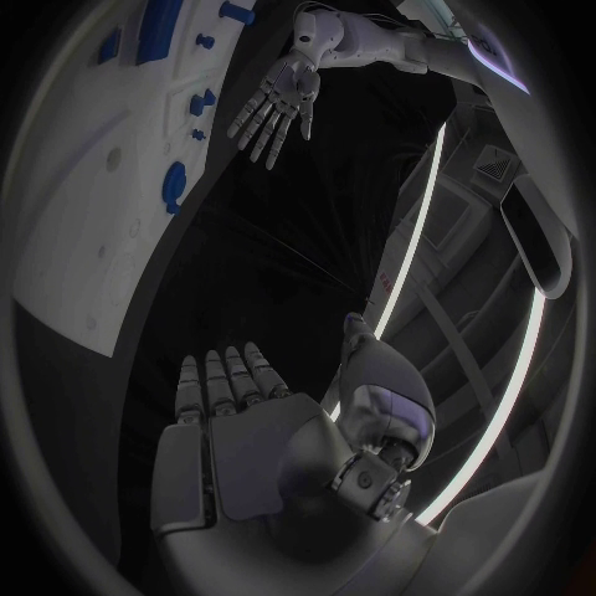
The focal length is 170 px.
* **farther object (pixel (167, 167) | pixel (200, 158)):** pixel (200, 158)
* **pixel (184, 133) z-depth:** 0.189 meters
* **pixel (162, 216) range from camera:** 0.243 meters
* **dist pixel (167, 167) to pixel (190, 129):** 0.067 meters
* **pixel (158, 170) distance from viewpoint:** 0.171 meters
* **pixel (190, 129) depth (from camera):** 0.199 meters
